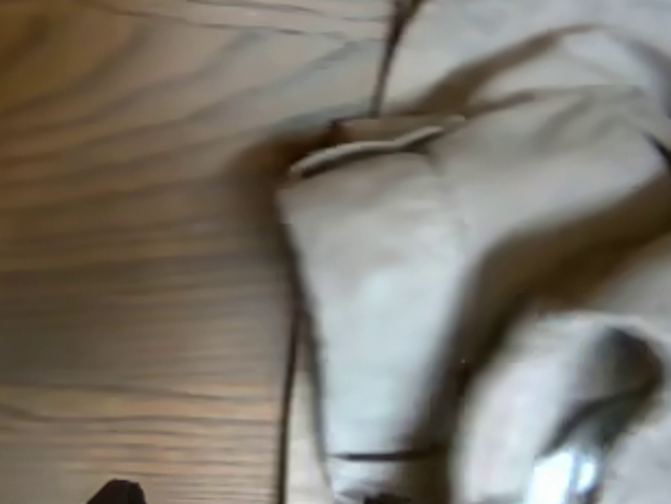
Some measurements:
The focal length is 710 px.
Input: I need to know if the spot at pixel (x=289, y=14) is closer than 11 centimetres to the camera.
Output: no
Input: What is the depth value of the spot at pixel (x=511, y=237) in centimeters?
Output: 21.5
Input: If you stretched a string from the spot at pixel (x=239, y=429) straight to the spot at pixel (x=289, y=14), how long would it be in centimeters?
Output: 14.3
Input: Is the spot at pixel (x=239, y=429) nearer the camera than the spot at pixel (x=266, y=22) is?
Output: no
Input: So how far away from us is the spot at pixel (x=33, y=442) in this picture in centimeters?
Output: 23.8
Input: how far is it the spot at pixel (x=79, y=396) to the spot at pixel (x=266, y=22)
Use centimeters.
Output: 13.9
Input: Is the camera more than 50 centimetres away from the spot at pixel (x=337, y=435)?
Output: no
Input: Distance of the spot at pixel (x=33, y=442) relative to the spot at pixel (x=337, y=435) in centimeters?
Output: 10.7
